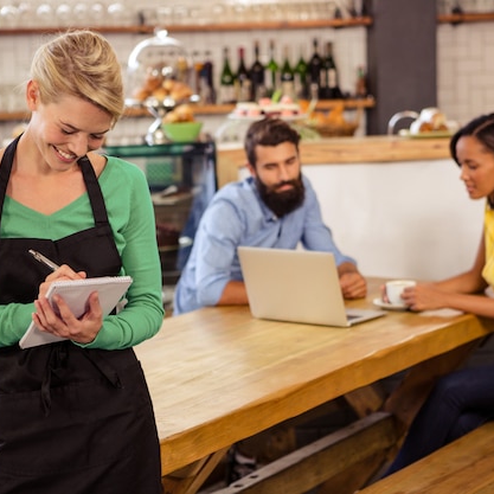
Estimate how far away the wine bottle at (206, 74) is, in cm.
784.6
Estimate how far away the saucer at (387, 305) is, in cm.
357.6
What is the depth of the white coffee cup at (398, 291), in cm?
355.7
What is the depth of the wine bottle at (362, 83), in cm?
792.2
